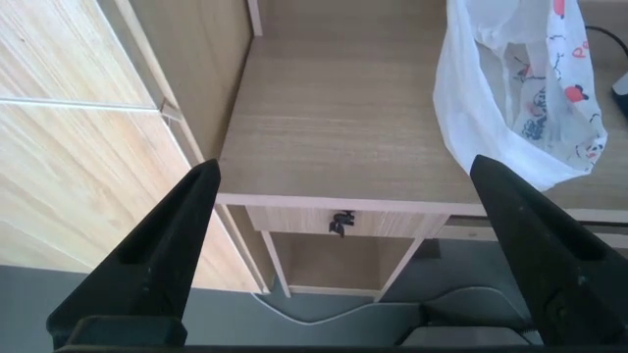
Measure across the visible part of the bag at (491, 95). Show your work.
Real size ≈ 20.4 cm
Edge pixels: (434, 95), (595, 95)
Size in the image = 595 − 434 = 161 px
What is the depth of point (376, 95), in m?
0.500
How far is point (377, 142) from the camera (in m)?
0.450
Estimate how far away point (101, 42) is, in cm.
26.9
